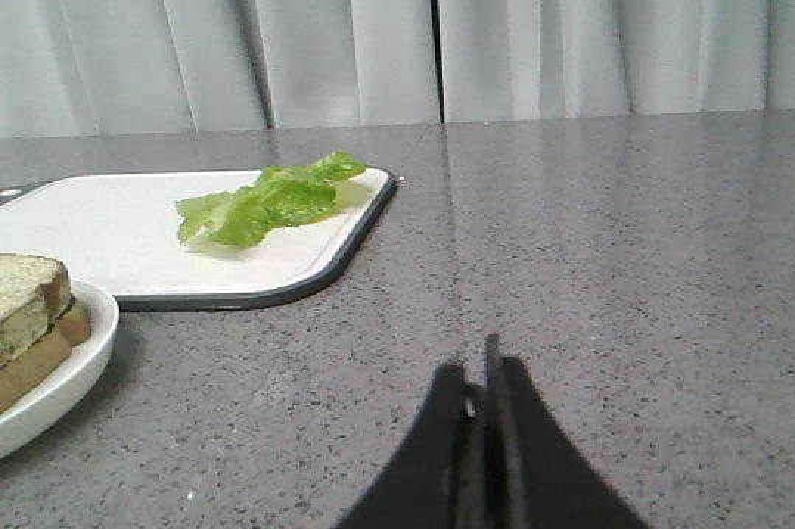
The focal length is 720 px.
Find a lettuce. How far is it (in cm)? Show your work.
Pixel: (283, 198)
Edge pixels: (178, 237), (364, 167)
Span in the image = sqrt((364 - 178)**2 + (237 - 167)**2) = 199 px
Real span ~ 14.4 cm
Depth = focal length * real span / span in the image = 720 * 14.4 / 199 = 52.1 cm
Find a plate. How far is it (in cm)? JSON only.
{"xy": [31, 416], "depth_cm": 28.2}
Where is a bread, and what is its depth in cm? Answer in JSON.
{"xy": [44, 320], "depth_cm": 33.5}
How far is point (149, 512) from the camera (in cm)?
25.2
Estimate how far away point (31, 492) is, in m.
0.265
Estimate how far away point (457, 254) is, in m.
0.445
